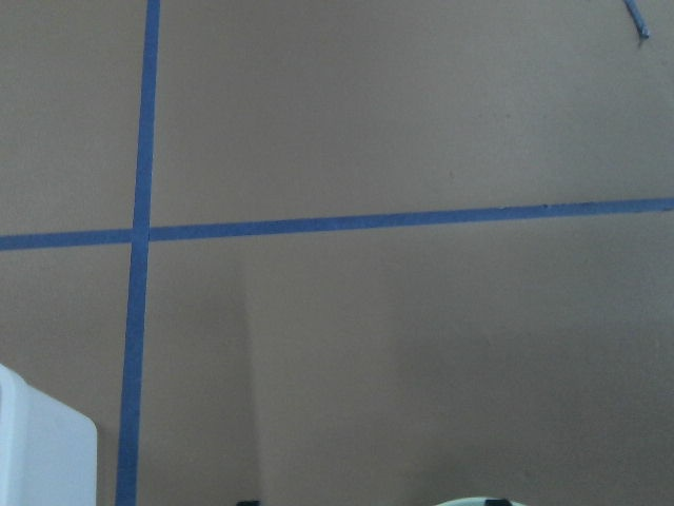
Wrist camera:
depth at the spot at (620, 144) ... 359 mm.
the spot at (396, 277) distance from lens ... 301 mm.
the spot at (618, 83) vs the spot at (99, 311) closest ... The spot at (99, 311).
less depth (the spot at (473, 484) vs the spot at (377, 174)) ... The spot at (473, 484).
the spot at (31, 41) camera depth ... 349 mm.
